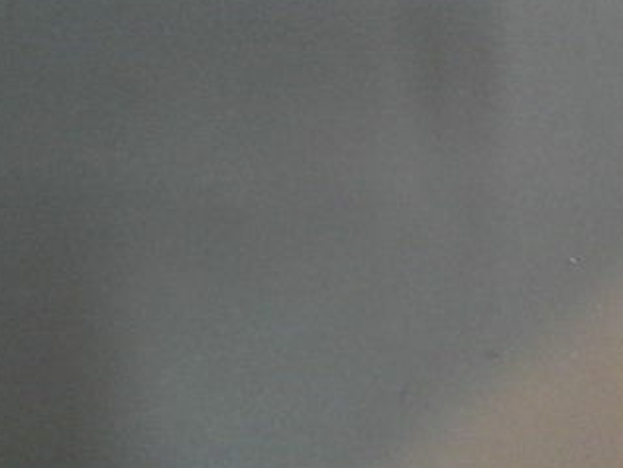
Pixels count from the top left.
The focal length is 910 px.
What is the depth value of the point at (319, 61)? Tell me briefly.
It's roughly 29.5 centimetres from the lens.
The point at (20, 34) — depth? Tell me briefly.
The camera is 28.5 centimetres from the point at (20, 34).
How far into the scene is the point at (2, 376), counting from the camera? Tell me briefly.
I'd say 29.8 centimetres.
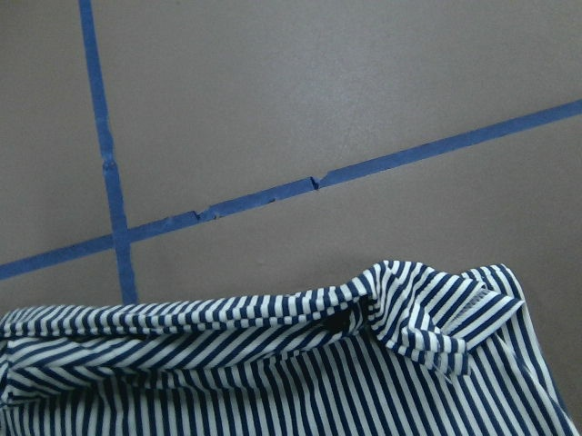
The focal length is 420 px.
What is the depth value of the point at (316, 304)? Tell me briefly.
It's roughly 22.2 centimetres from the lens.
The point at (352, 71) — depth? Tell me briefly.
The camera is 30.1 centimetres from the point at (352, 71).
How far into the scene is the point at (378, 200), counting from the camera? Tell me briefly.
I'd say 26.1 centimetres.
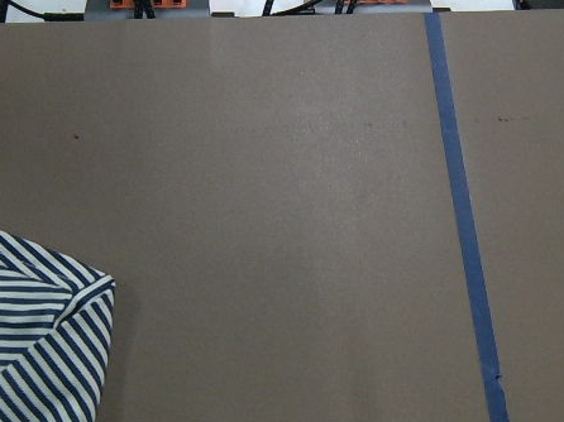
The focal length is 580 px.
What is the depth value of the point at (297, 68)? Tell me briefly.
It's roughly 35.3 centimetres from the lens.
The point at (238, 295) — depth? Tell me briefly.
The camera is 30.4 centimetres from the point at (238, 295).
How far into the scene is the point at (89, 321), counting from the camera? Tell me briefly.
I'd say 28.9 centimetres.
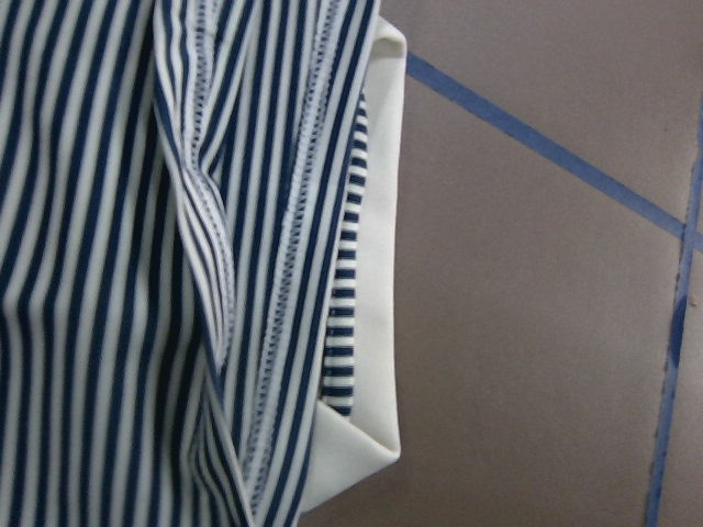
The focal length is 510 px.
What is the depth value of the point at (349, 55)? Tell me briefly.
It's roughly 17.3 centimetres from the lens.
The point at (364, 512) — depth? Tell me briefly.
The camera is 18.4 centimetres from the point at (364, 512).
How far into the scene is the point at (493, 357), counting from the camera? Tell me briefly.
I'd say 21.7 centimetres.
